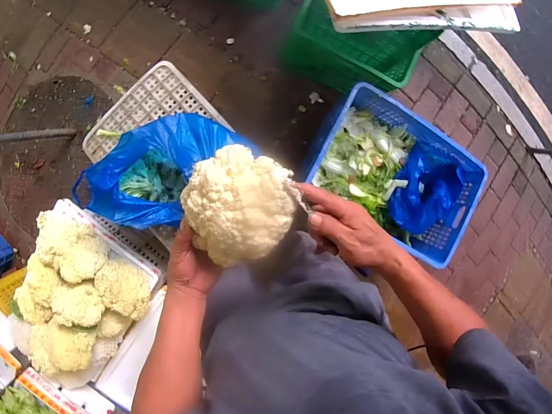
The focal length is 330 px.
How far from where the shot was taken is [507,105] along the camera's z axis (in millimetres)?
1360

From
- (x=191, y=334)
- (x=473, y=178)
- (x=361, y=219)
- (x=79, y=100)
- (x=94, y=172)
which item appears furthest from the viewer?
(x=79, y=100)

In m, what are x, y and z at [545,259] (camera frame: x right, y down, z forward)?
(1.609, 0.299, 1.460)

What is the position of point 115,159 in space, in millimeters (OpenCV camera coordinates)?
(-395, -121, 746)

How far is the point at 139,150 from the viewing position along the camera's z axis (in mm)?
753

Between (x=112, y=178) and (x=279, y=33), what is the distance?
0.904 meters

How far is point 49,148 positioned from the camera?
1.272 m

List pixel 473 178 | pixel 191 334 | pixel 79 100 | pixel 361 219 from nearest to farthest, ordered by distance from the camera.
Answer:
pixel 361 219 < pixel 191 334 < pixel 473 178 < pixel 79 100

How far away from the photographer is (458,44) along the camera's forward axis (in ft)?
4.309

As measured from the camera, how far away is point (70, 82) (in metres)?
1.225

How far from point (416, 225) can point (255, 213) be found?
36.55 inches

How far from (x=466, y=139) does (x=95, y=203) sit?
1544 mm

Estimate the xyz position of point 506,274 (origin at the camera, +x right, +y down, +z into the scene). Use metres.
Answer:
(1.268, 0.360, 1.467)

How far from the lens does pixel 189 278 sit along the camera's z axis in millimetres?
471

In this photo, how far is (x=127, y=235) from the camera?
112.4 cm

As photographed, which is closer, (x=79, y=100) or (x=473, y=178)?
(x=473, y=178)

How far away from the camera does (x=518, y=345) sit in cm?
150.4

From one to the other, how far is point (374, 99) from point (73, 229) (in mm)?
1058

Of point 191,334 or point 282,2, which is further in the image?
point 282,2

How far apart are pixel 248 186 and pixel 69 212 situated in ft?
2.818

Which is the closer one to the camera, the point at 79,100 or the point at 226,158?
the point at 226,158

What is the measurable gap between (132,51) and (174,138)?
2.616ft

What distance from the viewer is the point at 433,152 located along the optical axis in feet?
3.829
